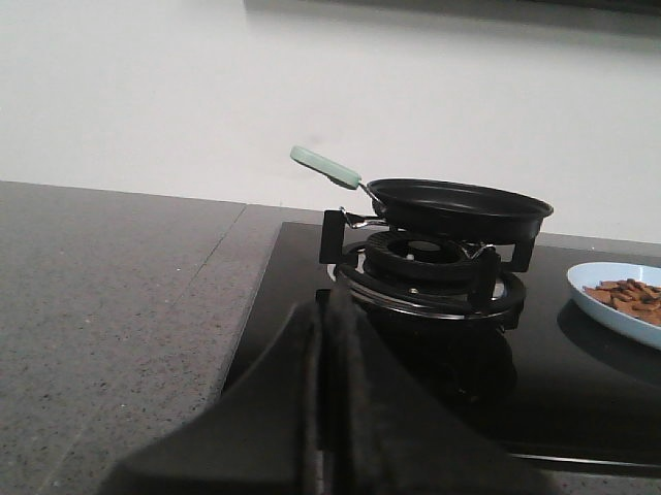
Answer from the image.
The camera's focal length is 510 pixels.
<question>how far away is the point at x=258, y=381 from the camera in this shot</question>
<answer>Somewhere near 8.2 centimeters.</answer>
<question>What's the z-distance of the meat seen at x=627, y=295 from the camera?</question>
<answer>It's about 46.4 centimeters away.</answer>
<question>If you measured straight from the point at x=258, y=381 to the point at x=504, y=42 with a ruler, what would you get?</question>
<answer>Somewhere around 70.8 centimeters.</answer>
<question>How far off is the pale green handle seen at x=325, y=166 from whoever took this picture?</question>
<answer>Close to 41.2 centimeters.</answer>
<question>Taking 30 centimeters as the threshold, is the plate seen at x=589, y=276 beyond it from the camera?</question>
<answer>yes</answer>
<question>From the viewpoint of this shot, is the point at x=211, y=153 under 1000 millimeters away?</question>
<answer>yes</answer>
